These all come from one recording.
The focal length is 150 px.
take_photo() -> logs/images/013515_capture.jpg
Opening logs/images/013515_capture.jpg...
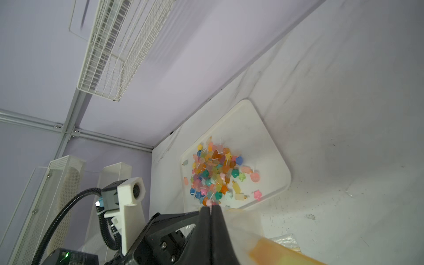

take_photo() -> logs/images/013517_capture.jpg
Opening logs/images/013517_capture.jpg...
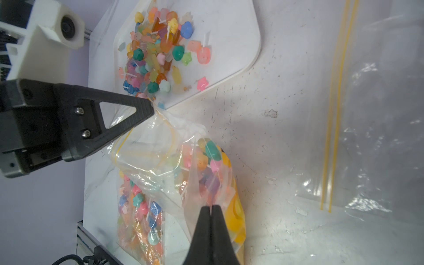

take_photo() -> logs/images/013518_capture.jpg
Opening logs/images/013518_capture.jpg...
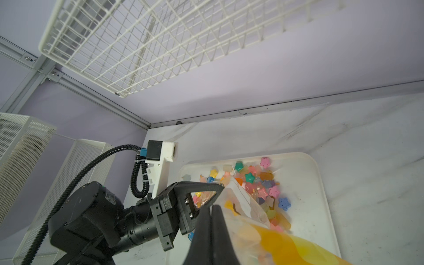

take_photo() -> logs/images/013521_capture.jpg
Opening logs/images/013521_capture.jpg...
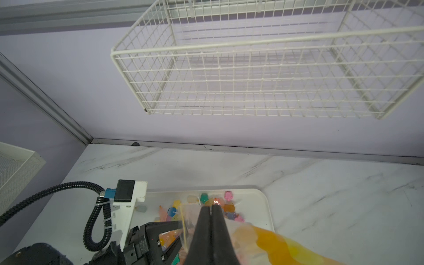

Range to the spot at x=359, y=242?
~33.4cm.
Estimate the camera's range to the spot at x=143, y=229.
~23.5cm.
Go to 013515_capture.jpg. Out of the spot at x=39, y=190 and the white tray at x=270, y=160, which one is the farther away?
The spot at x=39, y=190.
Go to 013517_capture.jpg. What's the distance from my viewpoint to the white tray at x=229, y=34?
~20.8cm.
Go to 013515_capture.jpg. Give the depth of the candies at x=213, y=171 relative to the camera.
~47.1cm.
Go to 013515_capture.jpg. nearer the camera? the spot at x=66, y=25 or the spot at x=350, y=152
The spot at x=350, y=152.
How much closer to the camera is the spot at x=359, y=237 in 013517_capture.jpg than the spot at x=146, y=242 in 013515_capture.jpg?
7.4cm.
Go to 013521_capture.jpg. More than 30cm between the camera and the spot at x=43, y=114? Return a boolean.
True
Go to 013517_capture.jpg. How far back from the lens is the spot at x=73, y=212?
~55.6cm.
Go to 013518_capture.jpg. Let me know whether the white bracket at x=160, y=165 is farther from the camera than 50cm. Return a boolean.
False
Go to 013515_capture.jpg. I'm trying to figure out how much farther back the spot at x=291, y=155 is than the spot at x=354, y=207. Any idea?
~9.2cm.
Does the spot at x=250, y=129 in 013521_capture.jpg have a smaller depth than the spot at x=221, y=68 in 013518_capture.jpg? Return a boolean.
False
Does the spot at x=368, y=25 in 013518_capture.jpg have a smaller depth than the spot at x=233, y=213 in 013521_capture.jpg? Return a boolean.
True
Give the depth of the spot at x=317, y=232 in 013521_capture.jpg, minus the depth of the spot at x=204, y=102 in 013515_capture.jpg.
-30.5cm.
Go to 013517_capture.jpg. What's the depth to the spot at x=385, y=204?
~11.6cm.
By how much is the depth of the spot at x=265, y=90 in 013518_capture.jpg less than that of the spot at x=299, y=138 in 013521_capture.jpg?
6.7cm.
